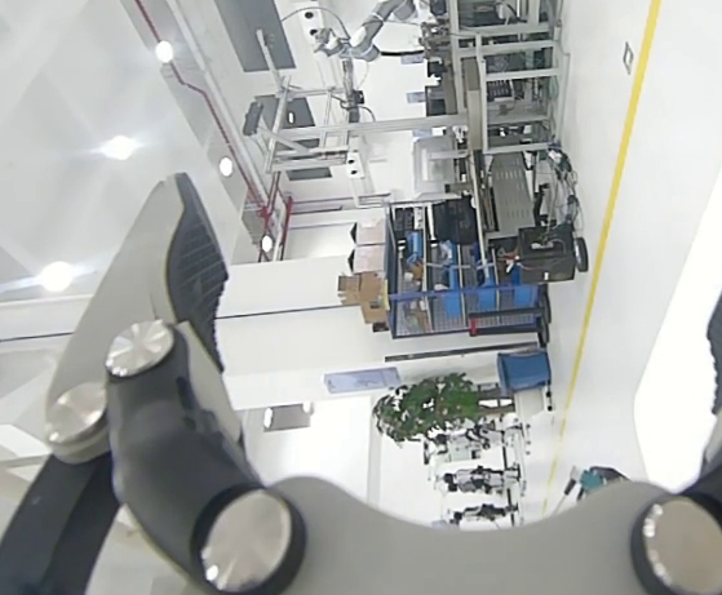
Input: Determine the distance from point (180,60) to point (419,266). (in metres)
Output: ~3.541 metres
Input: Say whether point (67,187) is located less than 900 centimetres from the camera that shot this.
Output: yes
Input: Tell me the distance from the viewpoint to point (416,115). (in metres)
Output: ~4.956 metres
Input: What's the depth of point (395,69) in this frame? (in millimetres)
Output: ~4698 millimetres
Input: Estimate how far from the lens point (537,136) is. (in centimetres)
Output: ~458.6 centimetres
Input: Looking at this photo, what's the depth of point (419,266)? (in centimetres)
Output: ~568.0 centimetres
